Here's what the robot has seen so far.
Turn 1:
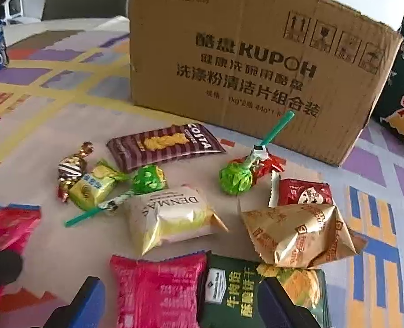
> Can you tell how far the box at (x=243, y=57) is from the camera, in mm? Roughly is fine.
215 millimeters
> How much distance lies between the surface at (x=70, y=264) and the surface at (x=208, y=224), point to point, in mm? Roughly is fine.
89 millimeters
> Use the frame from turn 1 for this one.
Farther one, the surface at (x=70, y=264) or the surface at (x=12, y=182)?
the surface at (x=12, y=182)
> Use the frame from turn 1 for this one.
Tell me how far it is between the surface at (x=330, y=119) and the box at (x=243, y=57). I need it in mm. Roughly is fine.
93 millimeters
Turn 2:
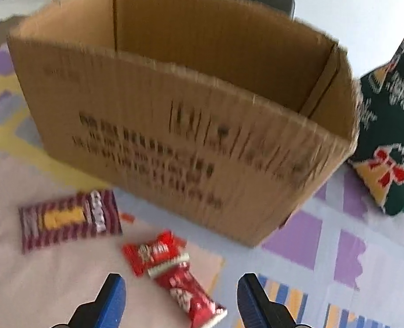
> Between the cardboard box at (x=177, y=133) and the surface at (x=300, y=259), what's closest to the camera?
the cardboard box at (x=177, y=133)
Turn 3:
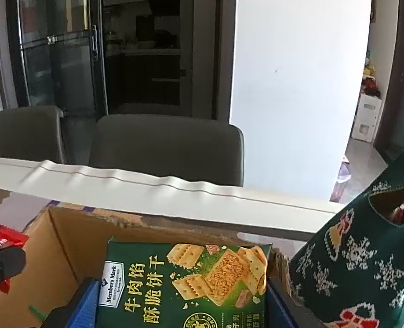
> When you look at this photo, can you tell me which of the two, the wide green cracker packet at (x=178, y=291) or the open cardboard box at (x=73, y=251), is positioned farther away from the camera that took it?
the open cardboard box
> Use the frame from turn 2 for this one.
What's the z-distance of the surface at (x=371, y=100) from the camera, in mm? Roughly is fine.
255 millimeters
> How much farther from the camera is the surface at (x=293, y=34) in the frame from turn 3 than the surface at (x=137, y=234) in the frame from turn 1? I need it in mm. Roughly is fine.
891 millimeters
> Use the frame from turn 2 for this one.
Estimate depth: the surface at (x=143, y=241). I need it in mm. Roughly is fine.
219 millimeters
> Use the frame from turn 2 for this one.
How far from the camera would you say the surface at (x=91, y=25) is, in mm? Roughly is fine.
230 millimeters
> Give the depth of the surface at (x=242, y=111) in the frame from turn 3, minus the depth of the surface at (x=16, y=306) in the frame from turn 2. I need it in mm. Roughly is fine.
1092 millimeters
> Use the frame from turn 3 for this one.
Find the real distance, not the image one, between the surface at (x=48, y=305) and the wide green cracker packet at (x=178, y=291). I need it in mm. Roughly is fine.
230 millimeters
